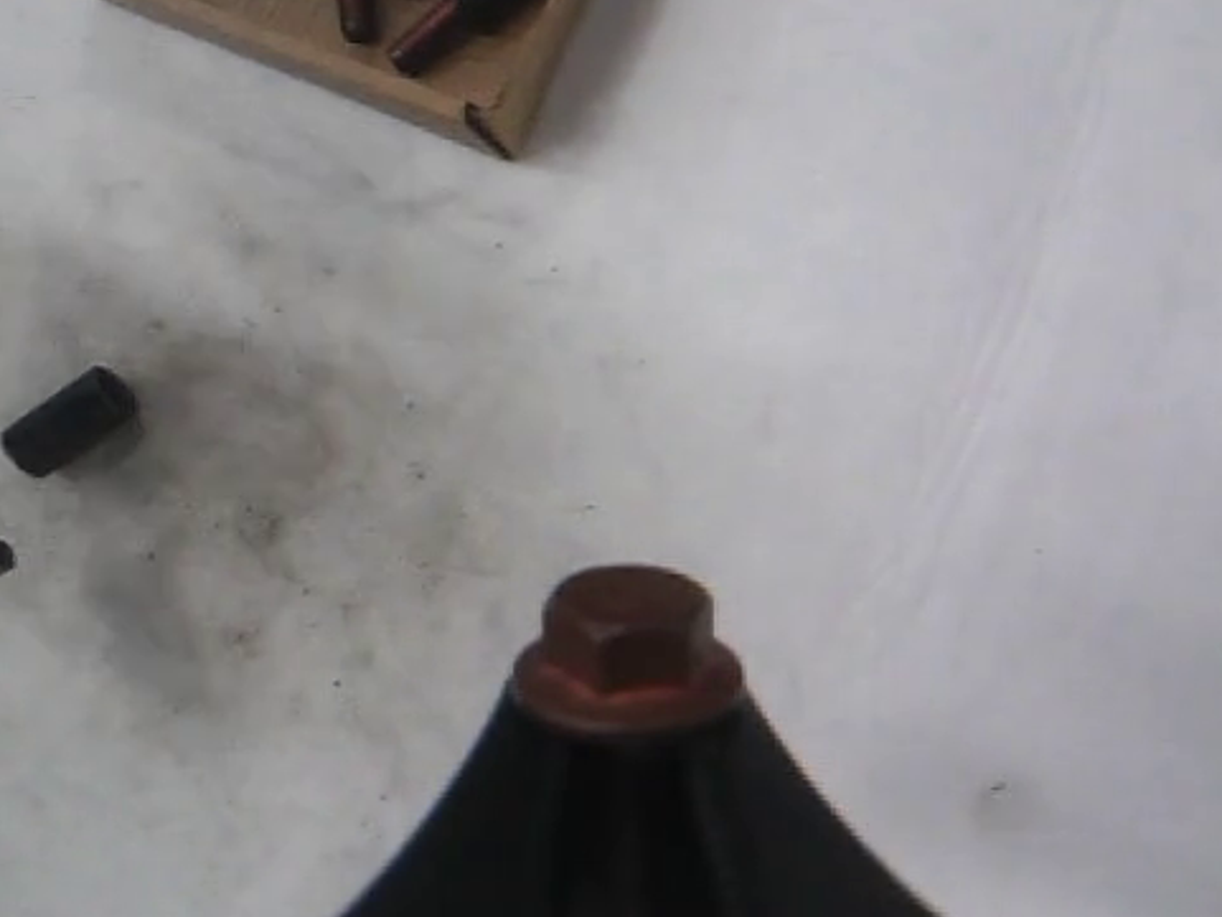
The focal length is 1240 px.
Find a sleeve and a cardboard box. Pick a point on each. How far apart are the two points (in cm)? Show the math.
Sleeve: pixel (67, 417), depth ≈ 35.8 cm
Cardboard box: pixel (270, 39), depth ≈ 33.8 cm
Gap in the image plane ≈ 12.0 cm
Depth gap = 35.8 - 33.8 = 2.0 cm
Straight-line distance = √(gap in the image plane² + depth gap²) = √(12.0² + 2.0²) = 12.2 cm
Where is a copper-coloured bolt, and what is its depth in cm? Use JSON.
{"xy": [628, 651], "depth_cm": 10.1}
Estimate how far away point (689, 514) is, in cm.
33.8
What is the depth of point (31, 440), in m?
0.359
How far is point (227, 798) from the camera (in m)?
0.352
